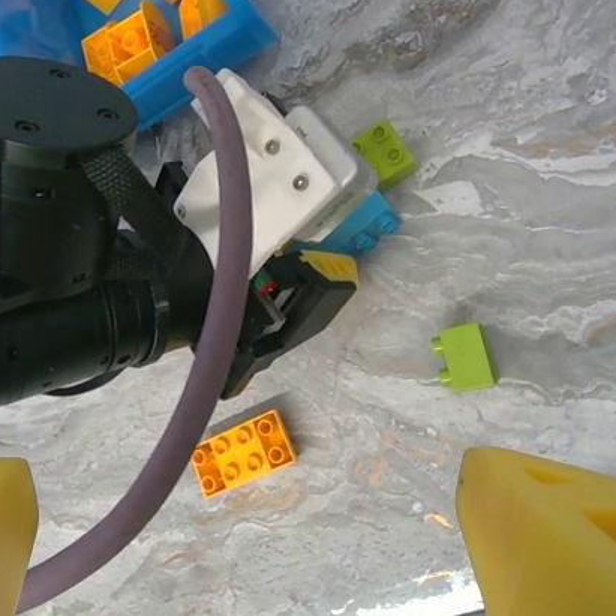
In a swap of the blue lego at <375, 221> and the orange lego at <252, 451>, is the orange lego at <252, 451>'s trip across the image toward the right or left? right
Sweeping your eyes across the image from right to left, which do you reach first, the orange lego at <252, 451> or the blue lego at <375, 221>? the blue lego
